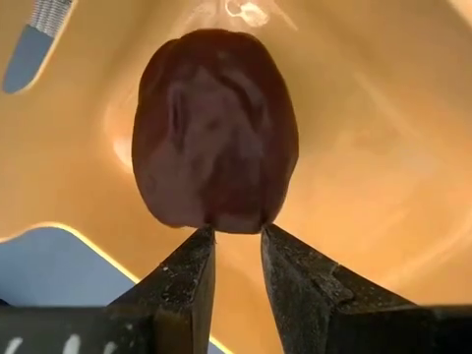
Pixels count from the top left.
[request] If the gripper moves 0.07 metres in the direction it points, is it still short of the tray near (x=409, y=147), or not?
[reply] No.
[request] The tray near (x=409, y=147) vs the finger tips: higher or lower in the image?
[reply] Higher.
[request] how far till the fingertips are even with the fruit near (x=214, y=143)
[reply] 0.006 metres.
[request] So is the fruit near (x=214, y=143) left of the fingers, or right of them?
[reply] Left.
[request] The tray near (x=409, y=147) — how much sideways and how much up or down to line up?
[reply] Right: 0.078 metres / up: 0.020 metres.
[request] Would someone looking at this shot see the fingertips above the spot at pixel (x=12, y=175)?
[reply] No.
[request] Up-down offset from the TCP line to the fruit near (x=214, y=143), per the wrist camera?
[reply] Up: 0.031 metres.
